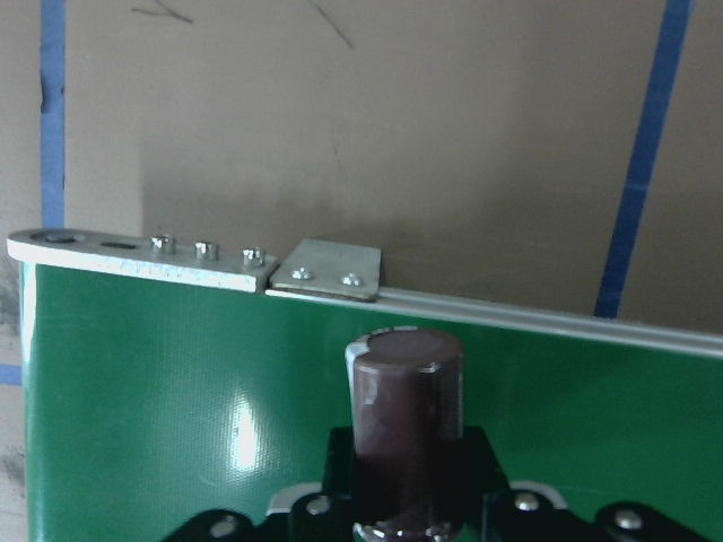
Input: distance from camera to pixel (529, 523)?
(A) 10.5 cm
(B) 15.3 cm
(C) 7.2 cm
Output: A
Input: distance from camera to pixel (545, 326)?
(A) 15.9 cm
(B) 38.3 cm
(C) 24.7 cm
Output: A
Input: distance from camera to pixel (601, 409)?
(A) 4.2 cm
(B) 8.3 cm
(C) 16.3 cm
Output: C
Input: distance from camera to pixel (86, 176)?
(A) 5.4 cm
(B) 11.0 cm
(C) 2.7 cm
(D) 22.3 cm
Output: D
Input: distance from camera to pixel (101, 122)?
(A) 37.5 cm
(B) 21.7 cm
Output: B
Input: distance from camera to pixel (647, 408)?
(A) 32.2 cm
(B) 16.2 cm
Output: B
